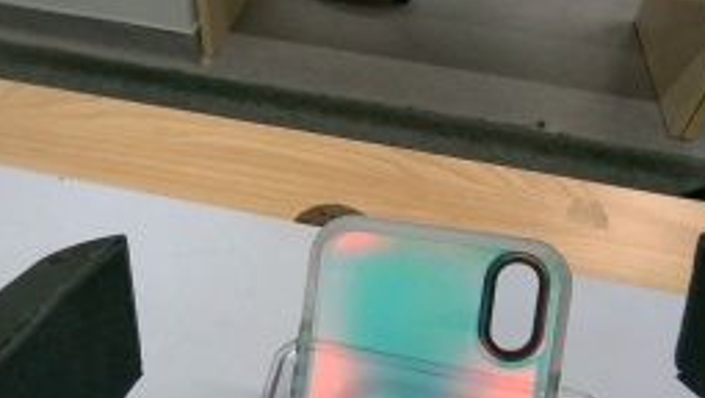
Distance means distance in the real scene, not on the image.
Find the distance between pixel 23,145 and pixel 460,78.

~131 centimetres

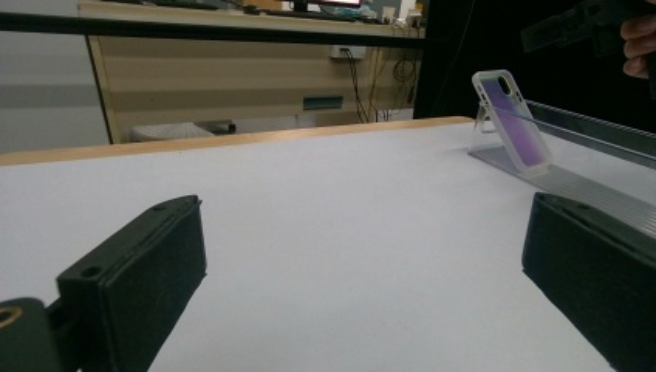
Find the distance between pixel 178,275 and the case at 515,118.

~46 centimetres

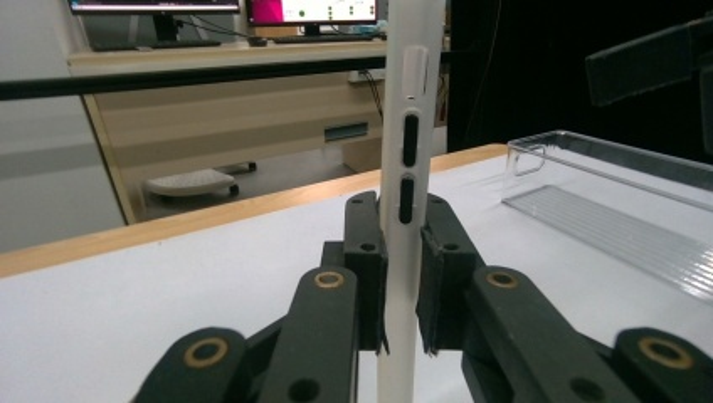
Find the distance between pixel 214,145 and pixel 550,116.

~120 centimetres

